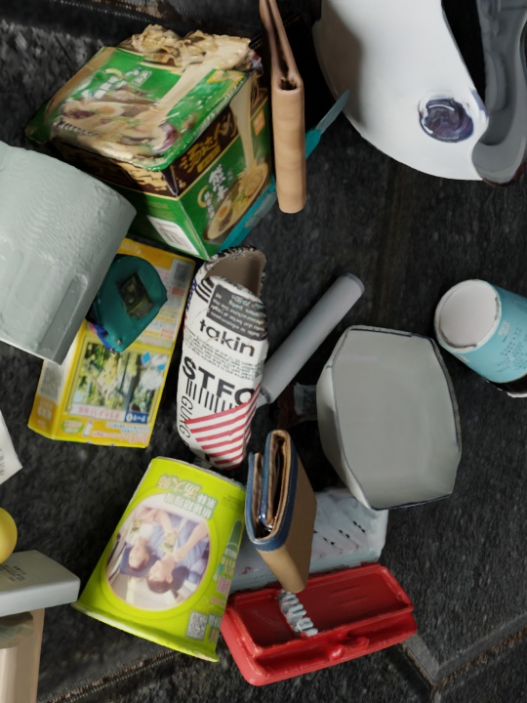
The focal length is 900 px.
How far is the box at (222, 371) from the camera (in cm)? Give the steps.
Endpoints: (235, 248), (212, 466)
Real span ≈ 15.9 cm
Span in the image = √((235 - 212)² + (466 - 248)²) = 219 px
Distance from the camera = focal length × real span / span in the image = 900 × 15.9 / 219 = 65.3 cm
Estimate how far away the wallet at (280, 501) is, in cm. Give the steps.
Endpoints: (287, 431), (278, 582)
Real span ≈ 11.5 cm
Span in the image = √((287 - 278)² + (582 - 431)²) = 151 px
Distance from the camera = focal length × real span / span in the image = 900 × 11.5 / 151 = 68.5 cm
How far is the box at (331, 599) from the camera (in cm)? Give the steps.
Endpoints: (220, 630), (397, 581)
Real span ≈ 15.9 cm
Span in the image = √((397 - 220)² + (630 - 581)²) = 184 px
Distance from the camera = focal length × real span / span in the image = 900 × 15.9 / 184 = 77.8 cm
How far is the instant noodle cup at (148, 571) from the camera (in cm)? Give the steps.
Endpoints: (202, 467), (139, 637)
Real span ≈ 13.3 cm
Span in the image = √((202 - 139)² + (637 - 467)²) = 181 px
Distance from the camera = focal length × real span / span in the image = 900 × 13.3 / 181 = 66.1 cm
